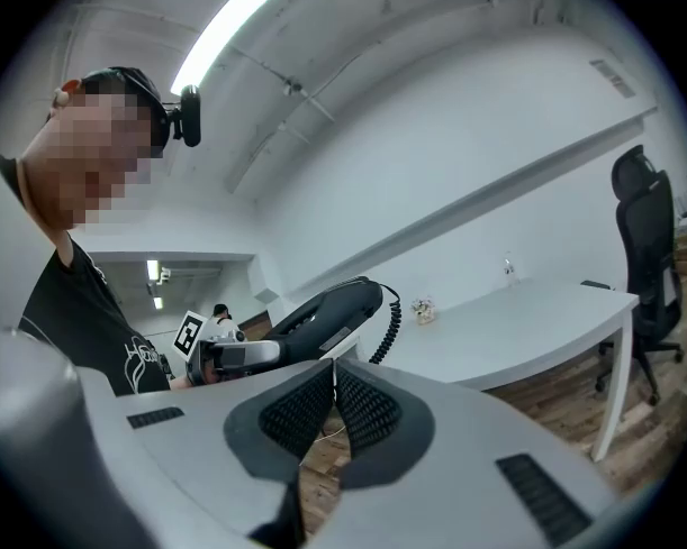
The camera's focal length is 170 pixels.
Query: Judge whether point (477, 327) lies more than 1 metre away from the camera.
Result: No.
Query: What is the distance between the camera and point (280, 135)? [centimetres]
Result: Roughly 153 centimetres.
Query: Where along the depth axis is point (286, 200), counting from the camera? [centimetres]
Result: 193 centimetres, roughly.
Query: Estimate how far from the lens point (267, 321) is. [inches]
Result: Approximately 98 inches.
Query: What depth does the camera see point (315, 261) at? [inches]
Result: The camera is 68 inches from point (315, 261).
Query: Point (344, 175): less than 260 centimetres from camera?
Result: Yes.
